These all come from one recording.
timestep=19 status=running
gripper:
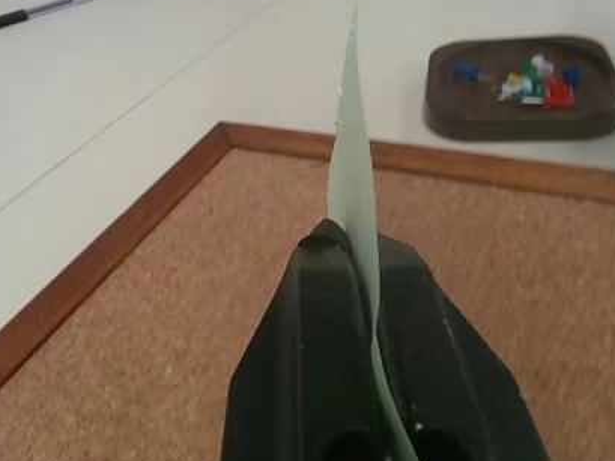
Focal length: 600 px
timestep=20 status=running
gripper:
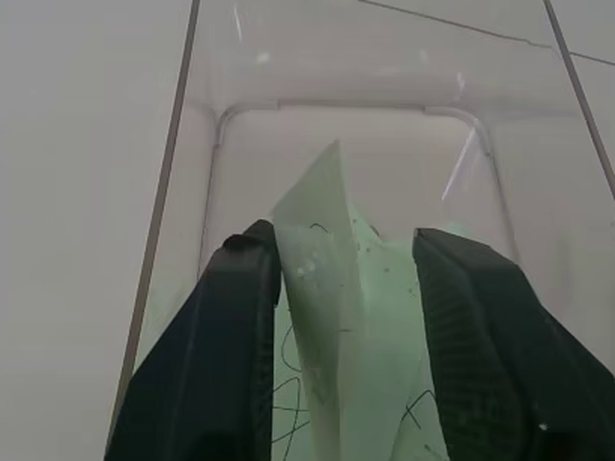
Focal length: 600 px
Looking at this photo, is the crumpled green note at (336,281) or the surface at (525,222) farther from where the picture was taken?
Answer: surface at (525,222)
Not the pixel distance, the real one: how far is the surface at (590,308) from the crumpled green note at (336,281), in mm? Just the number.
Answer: 118
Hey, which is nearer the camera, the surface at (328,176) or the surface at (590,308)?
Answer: surface at (328,176)
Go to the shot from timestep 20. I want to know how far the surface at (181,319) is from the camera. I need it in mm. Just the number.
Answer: 70
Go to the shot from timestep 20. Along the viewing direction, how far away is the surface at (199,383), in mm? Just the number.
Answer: 62
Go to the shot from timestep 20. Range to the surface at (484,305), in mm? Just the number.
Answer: 71
